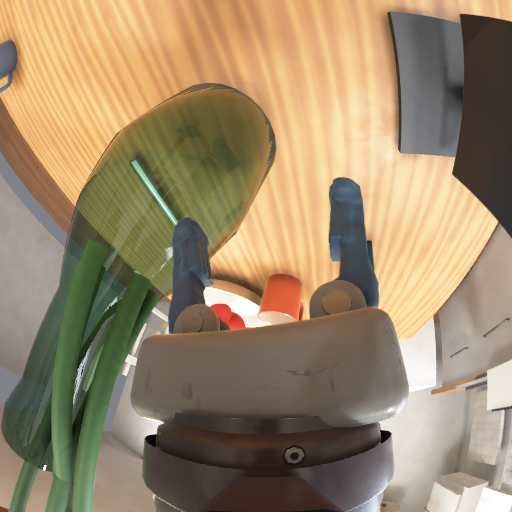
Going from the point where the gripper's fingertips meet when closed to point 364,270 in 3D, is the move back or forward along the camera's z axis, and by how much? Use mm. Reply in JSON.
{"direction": "back", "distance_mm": 51}

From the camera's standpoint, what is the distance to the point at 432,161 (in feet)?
0.653

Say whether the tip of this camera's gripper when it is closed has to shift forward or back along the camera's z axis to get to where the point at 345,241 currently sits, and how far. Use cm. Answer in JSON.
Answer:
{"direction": "back", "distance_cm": 4.1}

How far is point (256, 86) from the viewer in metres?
0.196

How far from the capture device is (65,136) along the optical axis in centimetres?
28.3

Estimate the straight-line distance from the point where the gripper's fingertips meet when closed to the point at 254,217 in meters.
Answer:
0.253

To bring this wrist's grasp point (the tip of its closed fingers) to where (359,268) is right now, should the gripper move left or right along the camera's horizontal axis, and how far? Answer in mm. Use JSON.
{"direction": "right", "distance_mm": 31}

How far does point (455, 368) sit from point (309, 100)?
237.0cm

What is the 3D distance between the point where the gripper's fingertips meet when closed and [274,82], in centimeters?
17.7

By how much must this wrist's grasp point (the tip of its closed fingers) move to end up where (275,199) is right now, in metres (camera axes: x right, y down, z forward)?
(0.025, -0.061, 0.207)

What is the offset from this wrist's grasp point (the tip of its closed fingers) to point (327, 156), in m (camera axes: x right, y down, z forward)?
(0.085, -0.099, 0.128)

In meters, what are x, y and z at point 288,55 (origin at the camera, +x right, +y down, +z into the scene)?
(0.033, -0.204, 0.159)

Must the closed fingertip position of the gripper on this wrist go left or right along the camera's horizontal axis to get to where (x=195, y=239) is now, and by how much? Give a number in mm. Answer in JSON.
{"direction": "left", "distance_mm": 35}

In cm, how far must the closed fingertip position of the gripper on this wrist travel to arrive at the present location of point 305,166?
18.5

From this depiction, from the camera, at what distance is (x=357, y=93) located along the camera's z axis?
0.173 m

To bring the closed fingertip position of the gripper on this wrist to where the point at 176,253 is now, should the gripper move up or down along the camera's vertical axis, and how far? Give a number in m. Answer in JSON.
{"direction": "down", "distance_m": 0.023}

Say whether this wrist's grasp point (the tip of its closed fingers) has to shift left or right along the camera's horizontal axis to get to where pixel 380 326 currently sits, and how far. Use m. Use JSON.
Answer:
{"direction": "right", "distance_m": 0.023}

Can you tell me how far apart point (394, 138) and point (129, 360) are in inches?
50.85

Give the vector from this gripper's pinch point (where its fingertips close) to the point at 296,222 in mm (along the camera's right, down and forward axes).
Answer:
(62, -30, 235)

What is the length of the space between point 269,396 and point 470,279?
2.197 meters
